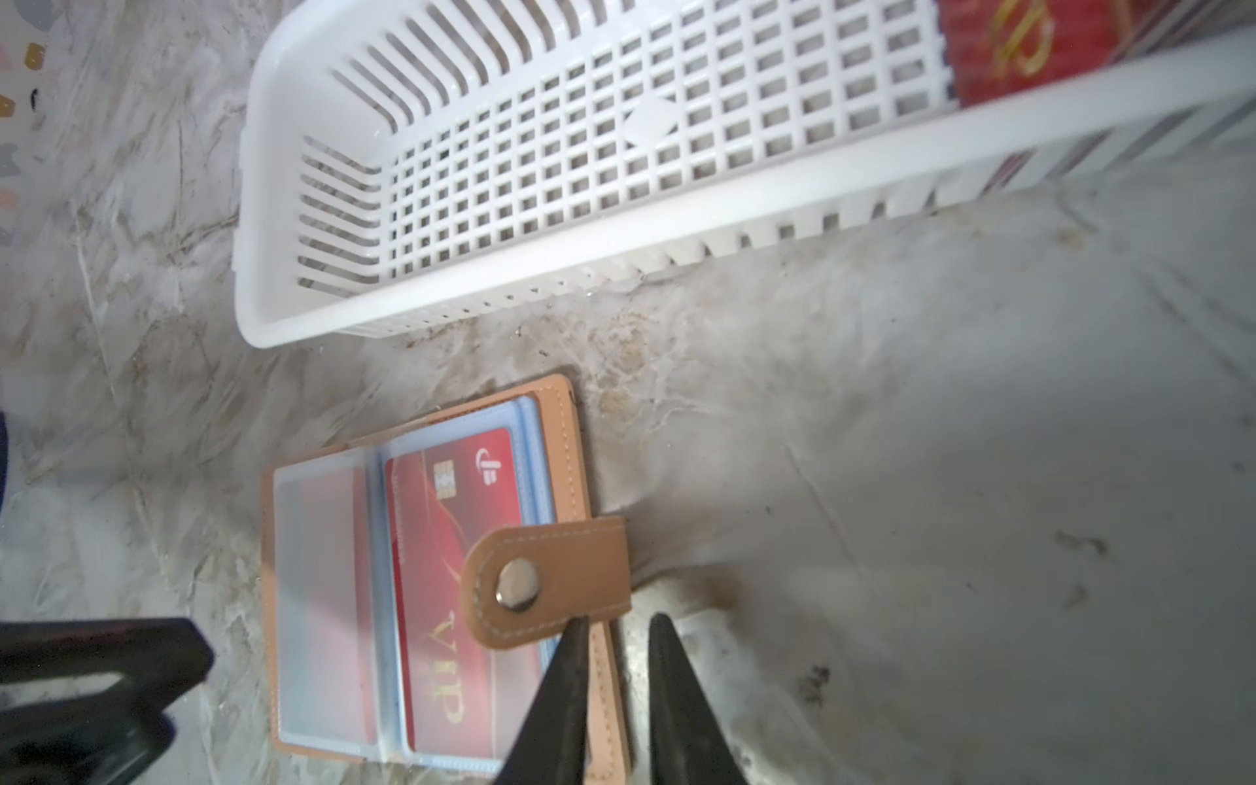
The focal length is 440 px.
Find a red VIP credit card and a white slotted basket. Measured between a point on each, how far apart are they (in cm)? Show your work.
Red VIP credit card: at (468, 688), depth ≈ 12.9 cm
White slotted basket: at (490, 154), depth ≈ 15.2 cm
Difference across the image ≈ 15.7 cm
Depth difference = 15.2 - 12.9 = 2.3 cm
Straight-line distance = √(difference across the image² + depth difference²) = √(15.7² + 2.3²) = 15.9 cm
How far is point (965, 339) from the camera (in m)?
0.09
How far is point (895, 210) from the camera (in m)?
0.10
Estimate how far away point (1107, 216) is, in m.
0.09
